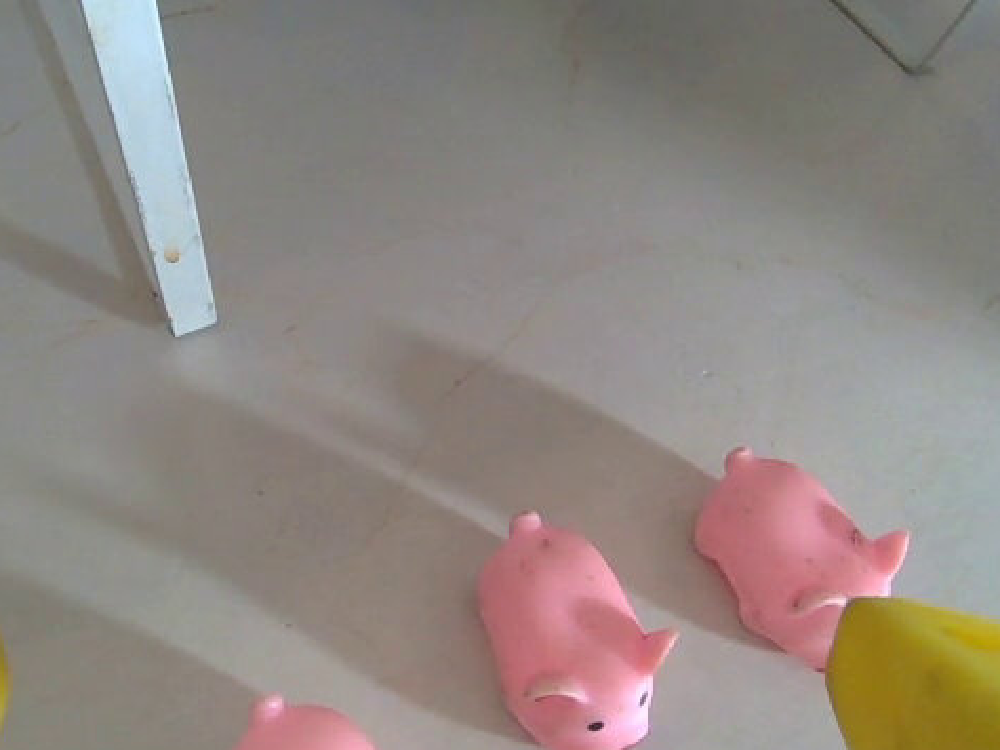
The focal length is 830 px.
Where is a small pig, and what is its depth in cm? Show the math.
Position in the image: (575, 658)
Opposite edges: (488, 564), (648, 732)
Apparent size = sqrt((648 - 488)^2 + (732 - 564)^2) = 232 px
True size: about 4.4 cm
Distance from the camera = focal length * true size / apparent size = 830 * 4.4 / 232 = 15.7 cm
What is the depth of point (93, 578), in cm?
18.0
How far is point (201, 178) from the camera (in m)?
0.241
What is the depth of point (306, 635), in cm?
17.9
